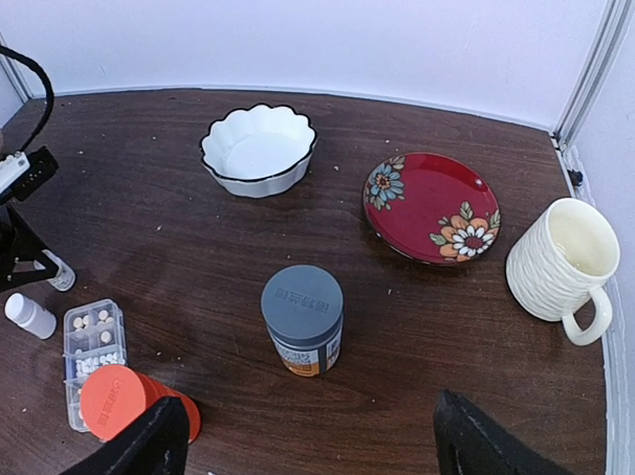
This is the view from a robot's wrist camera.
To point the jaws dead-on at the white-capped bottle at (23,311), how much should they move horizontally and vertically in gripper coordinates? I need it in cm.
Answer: Shift 28.6 centimeters to the left and 10.0 centimeters down.
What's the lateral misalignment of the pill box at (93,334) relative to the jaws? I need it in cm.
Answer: Roughly 21.5 centimeters to the left.
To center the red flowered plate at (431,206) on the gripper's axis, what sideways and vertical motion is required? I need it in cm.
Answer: In gripper coordinates, pointing the fingers straight at the red flowered plate at (431,206) calls for a shift of 13.9 centimeters to the right and 4.5 centimeters down.
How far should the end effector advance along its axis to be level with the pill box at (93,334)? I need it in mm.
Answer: 172 millimeters more.
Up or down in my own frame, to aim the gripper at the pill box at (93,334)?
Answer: In the gripper's frame, the vertical direction toward the pill box at (93,334) is down.
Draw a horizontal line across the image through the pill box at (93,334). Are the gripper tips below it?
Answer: Yes.
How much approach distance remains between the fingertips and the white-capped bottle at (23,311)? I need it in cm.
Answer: Roughly 15.4 centimeters ahead of the tips.
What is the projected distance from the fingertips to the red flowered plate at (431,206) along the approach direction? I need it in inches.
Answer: 11.7 inches more.
